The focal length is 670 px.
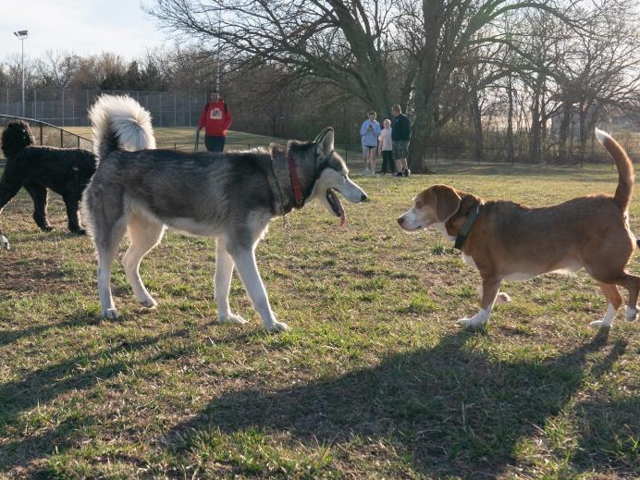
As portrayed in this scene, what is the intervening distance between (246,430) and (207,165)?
2.71 m

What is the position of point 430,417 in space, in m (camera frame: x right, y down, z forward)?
(0.63, 1.00, 3.90)

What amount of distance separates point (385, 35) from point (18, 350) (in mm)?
27271

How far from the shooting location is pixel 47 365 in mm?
4643

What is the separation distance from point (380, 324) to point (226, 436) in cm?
229

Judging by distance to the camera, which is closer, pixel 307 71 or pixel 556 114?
pixel 307 71

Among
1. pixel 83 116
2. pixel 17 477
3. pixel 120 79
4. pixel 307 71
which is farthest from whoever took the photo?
pixel 120 79

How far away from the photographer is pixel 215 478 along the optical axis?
10.6 ft

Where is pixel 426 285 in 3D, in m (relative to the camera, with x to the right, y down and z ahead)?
(1.12, 0.46, 7.07)

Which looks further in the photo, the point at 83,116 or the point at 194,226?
the point at 83,116

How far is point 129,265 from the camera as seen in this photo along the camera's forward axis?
20.5ft

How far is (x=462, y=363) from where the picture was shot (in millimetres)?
4666

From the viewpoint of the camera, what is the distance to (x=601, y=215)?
5.21 m

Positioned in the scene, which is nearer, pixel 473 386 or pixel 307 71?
pixel 473 386

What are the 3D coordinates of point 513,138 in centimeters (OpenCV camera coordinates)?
(1298, -685, 4436)

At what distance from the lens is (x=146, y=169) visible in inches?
229

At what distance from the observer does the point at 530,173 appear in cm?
3211

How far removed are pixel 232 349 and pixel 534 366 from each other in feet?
6.93

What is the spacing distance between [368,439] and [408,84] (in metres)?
26.8

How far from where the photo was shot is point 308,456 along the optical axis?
11.2ft

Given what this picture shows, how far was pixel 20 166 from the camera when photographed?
9.27 meters

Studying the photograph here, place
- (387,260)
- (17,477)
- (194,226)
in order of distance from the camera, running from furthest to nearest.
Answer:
(387,260)
(194,226)
(17,477)

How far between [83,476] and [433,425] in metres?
1.82
